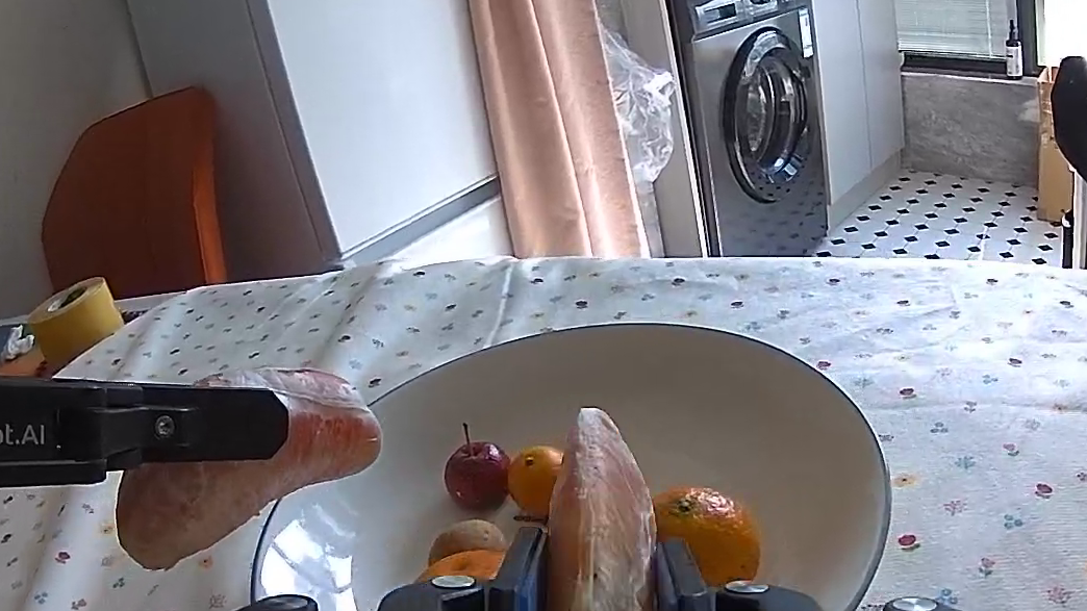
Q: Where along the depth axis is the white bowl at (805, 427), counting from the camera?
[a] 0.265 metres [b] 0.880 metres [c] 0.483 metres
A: a
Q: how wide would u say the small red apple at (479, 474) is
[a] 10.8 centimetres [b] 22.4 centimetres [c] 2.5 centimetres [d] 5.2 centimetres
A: c
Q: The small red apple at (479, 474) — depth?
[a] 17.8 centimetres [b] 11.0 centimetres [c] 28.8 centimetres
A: c
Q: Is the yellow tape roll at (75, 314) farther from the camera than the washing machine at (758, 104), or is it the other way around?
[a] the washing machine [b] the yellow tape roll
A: a
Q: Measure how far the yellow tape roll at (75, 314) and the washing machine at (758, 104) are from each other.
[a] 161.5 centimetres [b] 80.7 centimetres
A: a
